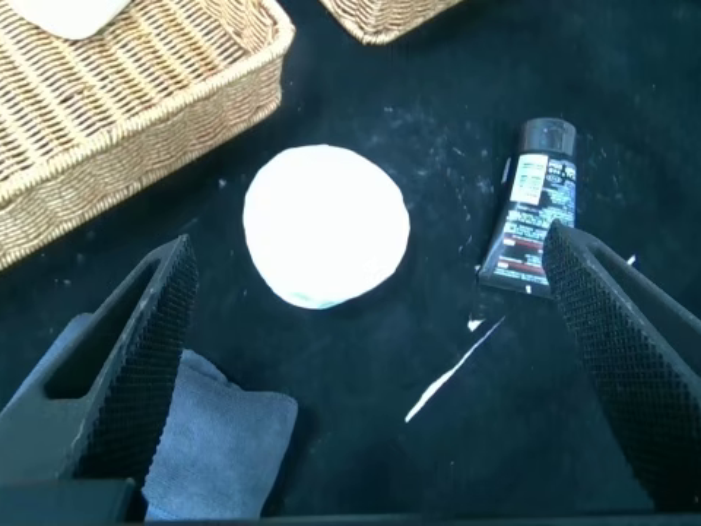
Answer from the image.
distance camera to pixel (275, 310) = 30.4 cm
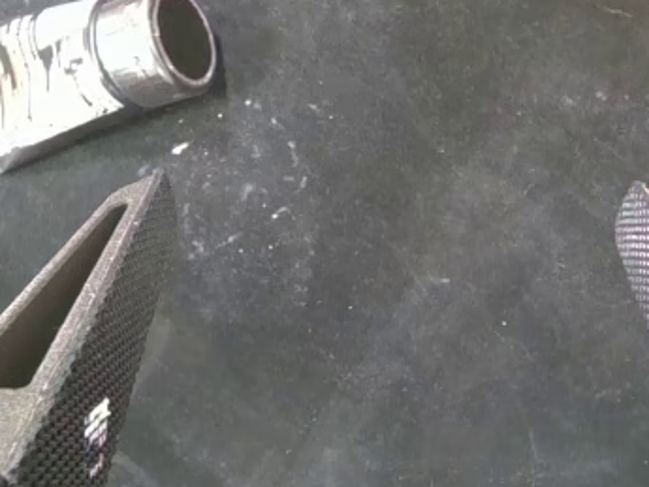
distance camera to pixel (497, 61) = 25.0 cm
